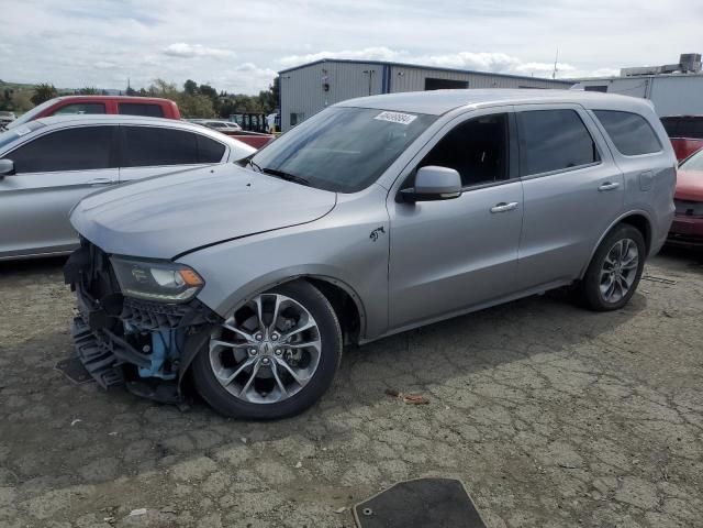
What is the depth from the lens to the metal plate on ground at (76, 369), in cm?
363.5
